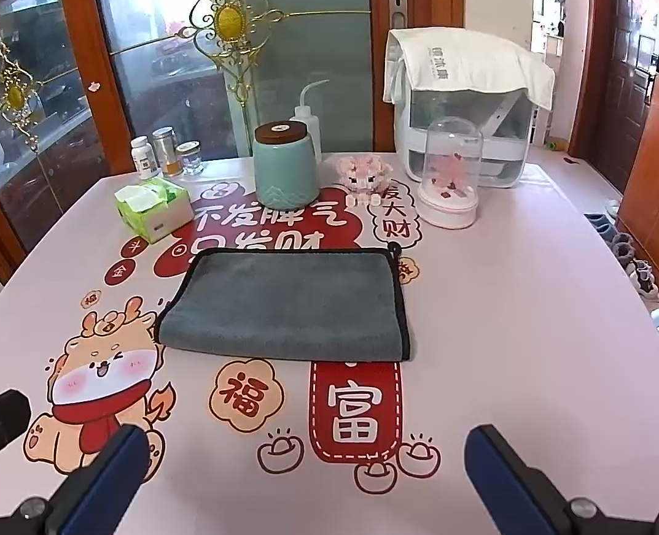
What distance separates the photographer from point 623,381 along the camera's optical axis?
355mm

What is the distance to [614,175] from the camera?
7.517 ft

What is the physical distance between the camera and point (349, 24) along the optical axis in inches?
27.05

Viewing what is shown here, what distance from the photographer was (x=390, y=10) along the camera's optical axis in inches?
25.44

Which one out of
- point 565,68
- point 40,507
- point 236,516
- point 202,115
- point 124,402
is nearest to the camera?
point 40,507

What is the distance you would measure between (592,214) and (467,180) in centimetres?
208.2

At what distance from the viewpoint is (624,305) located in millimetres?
452

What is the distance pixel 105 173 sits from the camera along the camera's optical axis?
39.01 inches

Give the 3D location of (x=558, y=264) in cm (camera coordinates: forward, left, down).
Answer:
(52.3, -36.6, -1.6)

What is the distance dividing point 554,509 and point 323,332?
0.363 metres

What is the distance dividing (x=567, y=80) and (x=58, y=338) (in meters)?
3.673

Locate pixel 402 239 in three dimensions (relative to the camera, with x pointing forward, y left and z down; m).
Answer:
(0.574, -0.113, -0.044)

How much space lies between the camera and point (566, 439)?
0.311m

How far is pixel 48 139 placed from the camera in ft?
2.837

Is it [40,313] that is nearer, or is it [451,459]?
[451,459]

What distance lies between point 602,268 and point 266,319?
0.548 m

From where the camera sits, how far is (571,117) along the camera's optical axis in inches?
102.28

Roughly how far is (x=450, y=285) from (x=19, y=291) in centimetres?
75.4

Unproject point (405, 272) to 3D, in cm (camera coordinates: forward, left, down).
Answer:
(51.7, -10.5, 0.5)

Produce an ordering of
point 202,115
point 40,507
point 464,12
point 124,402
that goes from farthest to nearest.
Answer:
point 202,115 > point 464,12 > point 124,402 > point 40,507

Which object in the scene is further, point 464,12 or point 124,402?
point 464,12

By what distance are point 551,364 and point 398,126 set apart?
1.693 feet

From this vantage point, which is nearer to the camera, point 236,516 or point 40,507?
point 40,507
